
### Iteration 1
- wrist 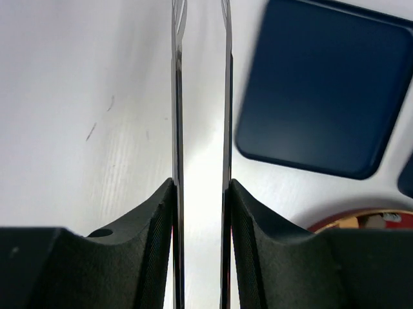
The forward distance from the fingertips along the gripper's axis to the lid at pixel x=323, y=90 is 0.170m.

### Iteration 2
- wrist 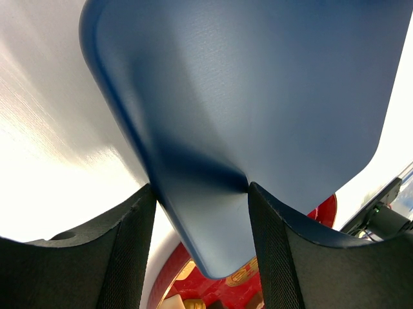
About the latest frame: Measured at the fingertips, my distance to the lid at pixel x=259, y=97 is 0.060m.
